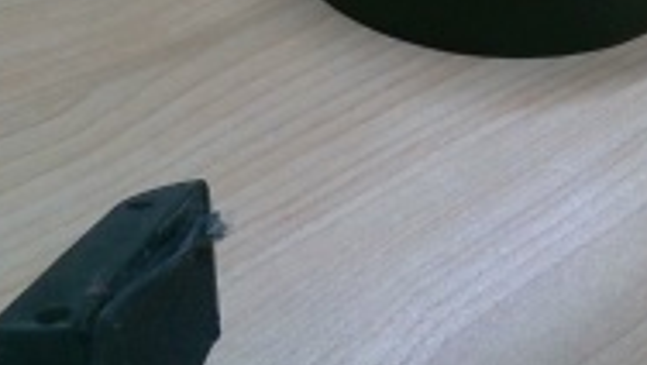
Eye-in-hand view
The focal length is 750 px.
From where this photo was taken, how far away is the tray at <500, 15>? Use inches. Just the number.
8.1
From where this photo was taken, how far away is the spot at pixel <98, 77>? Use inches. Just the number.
8.7
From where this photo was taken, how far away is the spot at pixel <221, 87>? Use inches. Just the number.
8.5
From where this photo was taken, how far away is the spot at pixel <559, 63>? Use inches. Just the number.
8.4
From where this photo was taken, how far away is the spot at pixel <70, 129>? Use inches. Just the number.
8.2
